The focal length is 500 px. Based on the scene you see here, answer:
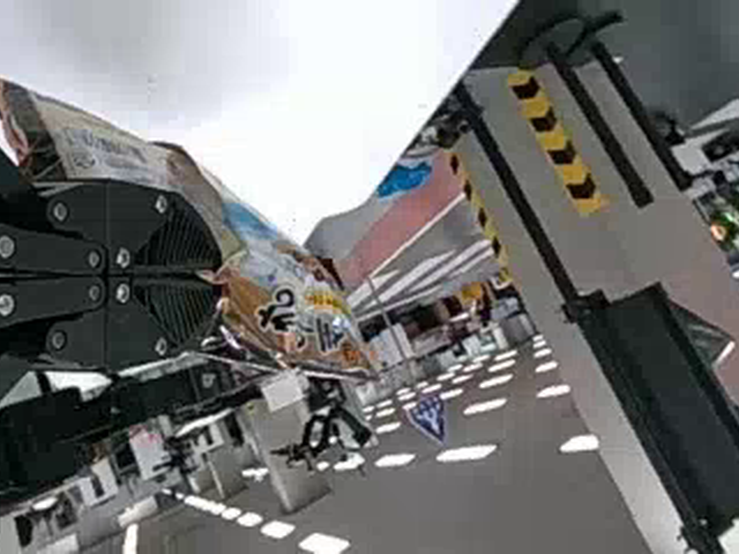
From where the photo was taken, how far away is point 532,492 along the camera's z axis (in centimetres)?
465.8

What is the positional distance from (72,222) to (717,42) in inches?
165.84

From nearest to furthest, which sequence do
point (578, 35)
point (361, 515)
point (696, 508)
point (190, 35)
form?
point (190, 35) → point (696, 508) → point (578, 35) → point (361, 515)

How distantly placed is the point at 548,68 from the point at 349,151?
2144mm

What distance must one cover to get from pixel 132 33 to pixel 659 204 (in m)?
2.474

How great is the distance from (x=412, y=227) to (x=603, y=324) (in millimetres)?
3036

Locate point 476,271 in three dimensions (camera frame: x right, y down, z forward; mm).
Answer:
(1803, -99, 8377)

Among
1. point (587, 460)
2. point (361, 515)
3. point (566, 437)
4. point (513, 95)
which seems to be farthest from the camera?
point (361, 515)

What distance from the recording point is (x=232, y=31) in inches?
15.65

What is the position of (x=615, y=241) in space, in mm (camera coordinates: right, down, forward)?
(1124, -164, 2259)

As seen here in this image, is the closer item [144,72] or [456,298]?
[144,72]

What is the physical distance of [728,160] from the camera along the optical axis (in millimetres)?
7223

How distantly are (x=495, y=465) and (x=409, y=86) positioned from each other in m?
5.955

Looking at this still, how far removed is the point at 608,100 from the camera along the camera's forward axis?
2.548m

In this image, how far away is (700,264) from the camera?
2.275 metres

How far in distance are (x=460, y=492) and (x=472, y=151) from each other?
4.155 metres

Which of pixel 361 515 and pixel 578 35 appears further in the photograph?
pixel 361 515

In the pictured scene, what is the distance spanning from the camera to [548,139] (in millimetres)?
2395

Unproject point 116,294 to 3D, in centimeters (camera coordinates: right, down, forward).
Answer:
(-9.3, 0.6, 18.6)

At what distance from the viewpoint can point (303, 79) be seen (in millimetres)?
488

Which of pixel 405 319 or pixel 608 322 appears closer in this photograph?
pixel 608 322

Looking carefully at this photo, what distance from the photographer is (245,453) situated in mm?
8766

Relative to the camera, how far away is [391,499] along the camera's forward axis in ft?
20.769
